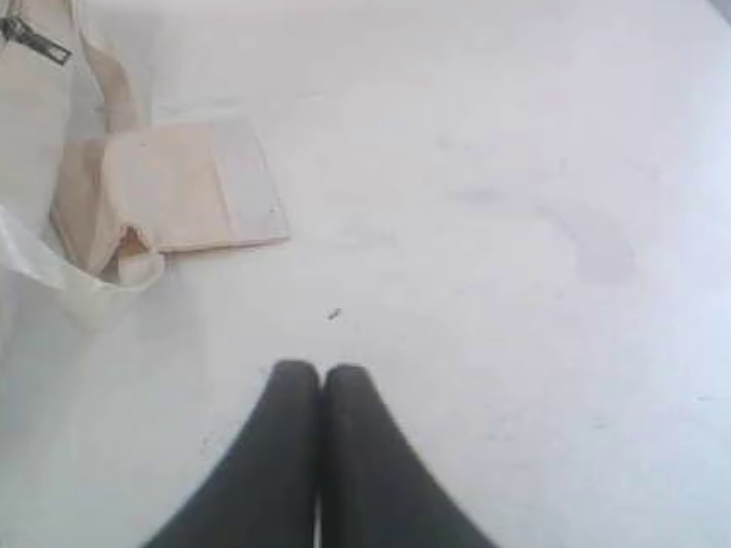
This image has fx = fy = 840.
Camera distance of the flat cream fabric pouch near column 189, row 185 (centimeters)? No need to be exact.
Around 42 cm.
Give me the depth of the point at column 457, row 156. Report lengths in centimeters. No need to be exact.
Around 45 cm.
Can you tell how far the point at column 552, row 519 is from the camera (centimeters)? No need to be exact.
Around 29 cm.
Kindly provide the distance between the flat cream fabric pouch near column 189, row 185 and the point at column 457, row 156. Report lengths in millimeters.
Around 142 mm.
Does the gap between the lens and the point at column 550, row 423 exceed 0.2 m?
Yes.
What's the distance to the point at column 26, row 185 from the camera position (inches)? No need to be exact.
Around 13 in.
